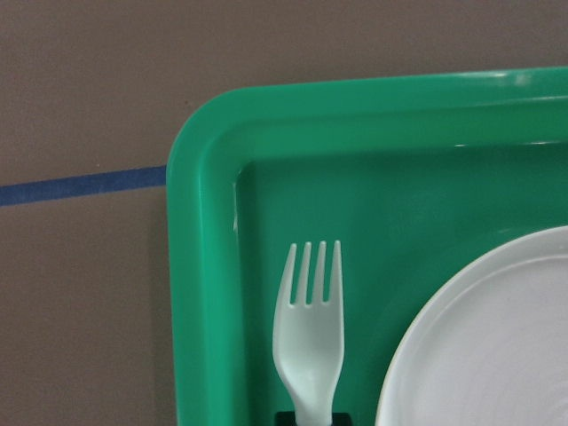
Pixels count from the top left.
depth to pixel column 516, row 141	192 millimeters
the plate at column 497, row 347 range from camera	181 millimeters
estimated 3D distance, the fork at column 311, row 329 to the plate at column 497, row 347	86 millimeters
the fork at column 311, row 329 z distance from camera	163 millimeters
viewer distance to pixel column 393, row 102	165 millimeters
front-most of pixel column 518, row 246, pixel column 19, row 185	pixel column 518, row 246
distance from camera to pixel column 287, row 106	166 millimeters
